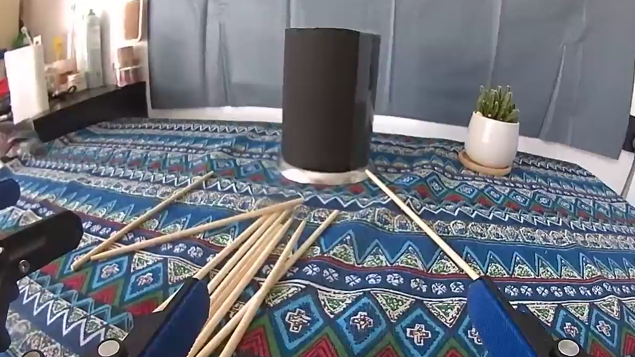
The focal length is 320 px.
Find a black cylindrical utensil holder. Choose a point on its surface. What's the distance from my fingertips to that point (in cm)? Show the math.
Where the fingertips would meet: at (337, 279), depth ≈ 12.9 cm
Black cylindrical utensil holder: at (330, 68), depth ≈ 29.9 cm
Forward = object depth − fingertip depth = 29.9 − 12.9 = 17.0 cm
Right of the fingertips ≈ -0.5 cm
Down from the fingertips ≈ -15.6 cm
Straight-line distance = √(forward² + right² + down²) = √(17.0² + (-0.5)² + (-15.6)²) = 23.1 cm
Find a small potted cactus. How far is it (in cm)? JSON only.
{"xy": [493, 126], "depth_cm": 38.4}
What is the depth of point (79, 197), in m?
0.279
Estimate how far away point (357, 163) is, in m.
0.355
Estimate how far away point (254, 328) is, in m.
0.166
